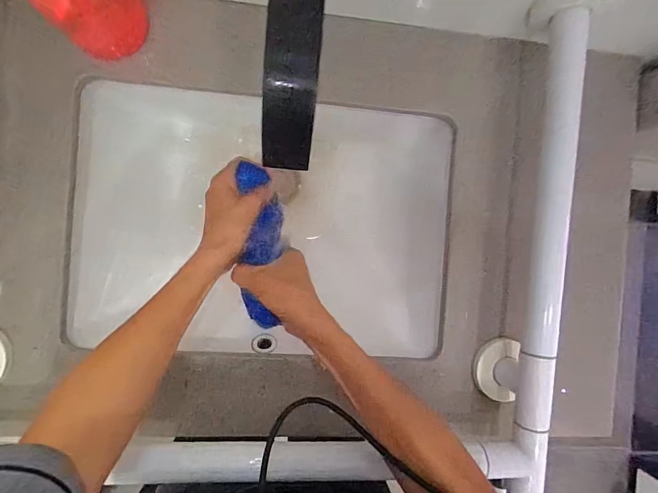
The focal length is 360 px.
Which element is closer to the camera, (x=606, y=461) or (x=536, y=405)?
(x=536, y=405)

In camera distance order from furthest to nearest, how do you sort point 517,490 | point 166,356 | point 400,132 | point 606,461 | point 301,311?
point 606,461 > point 400,132 > point 517,490 > point 301,311 > point 166,356

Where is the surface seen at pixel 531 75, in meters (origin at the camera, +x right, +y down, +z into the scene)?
(0.248, -0.209, 0.440)

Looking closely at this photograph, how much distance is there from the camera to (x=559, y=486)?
1630 millimetres

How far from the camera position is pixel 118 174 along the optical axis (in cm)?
47.0

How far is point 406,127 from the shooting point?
1.583ft

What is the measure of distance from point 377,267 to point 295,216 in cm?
14.5

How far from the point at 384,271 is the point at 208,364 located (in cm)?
26.2

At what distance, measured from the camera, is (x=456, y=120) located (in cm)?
44.9

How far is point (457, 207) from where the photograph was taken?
0.441m

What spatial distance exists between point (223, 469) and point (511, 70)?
0.544 metres

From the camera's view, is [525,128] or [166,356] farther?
[525,128]

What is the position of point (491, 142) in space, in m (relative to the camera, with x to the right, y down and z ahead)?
(0.200, -0.128, 0.442)

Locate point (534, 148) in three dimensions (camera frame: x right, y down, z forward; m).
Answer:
(0.245, -0.116, 0.427)

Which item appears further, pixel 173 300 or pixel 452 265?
pixel 452 265

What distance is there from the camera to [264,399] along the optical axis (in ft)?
1.363

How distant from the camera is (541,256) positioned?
1.283 feet

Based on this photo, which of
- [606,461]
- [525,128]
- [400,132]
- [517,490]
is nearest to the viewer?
[517,490]

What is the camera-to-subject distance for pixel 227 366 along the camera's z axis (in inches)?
16.44

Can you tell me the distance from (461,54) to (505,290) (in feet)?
0.975

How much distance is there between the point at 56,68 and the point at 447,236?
48.3 cm

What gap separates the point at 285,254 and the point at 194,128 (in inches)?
10.71

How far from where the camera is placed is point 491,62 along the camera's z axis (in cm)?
44.5
